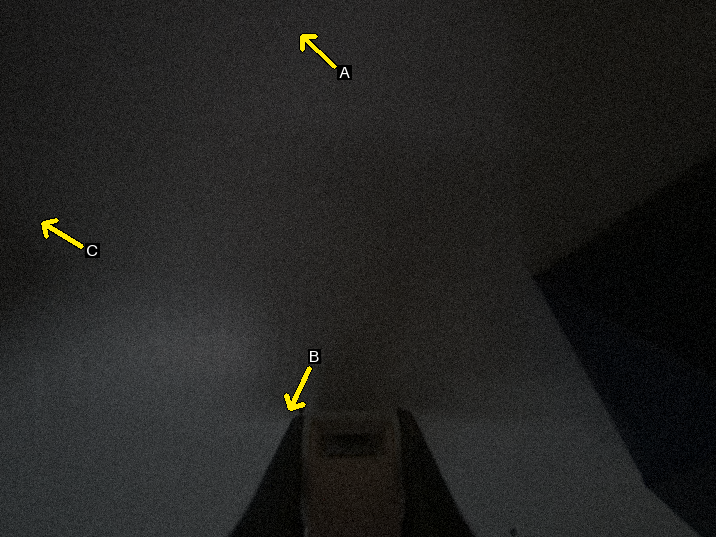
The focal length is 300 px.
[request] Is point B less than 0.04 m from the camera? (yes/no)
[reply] No
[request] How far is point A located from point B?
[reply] 0.112 m
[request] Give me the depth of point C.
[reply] 0.083 m
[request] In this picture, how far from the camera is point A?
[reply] 0.082 m
